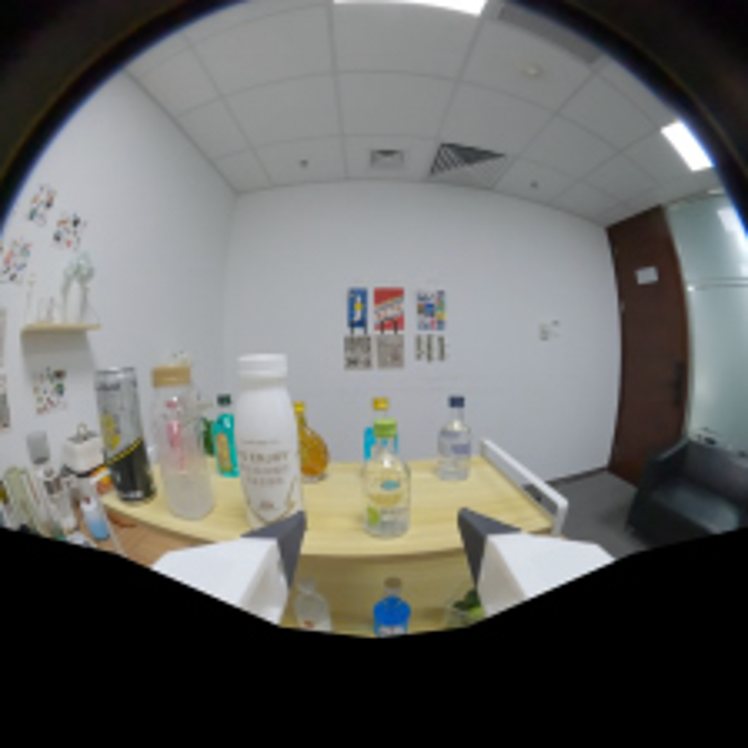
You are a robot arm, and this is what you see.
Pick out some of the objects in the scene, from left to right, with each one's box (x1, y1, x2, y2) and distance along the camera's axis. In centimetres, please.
clear bottle with tan cap: [154, 364, 214, 521], 20.5 cm
blue liquid bottle: [214, 394, 240, 478], 31.0 cm
white plastic bottle: [234, 354, 304, 528], 20.0 cm
clear glass bottle: [294, 401, 331, 481], 31.8 cm
clear glass bottle: [294, 578, 331, 631], 22.7 cm
clear glass bottle: [361, 417, 411, 538], 21.2 cm
clear glass bottle: [364, 397, 397, 461], 31.9 cm
clear glass bottle: [374, 578, 411, 638], 22.5 cm
clear glass bottle: [437, 397, 471, 481], 31.3 cm

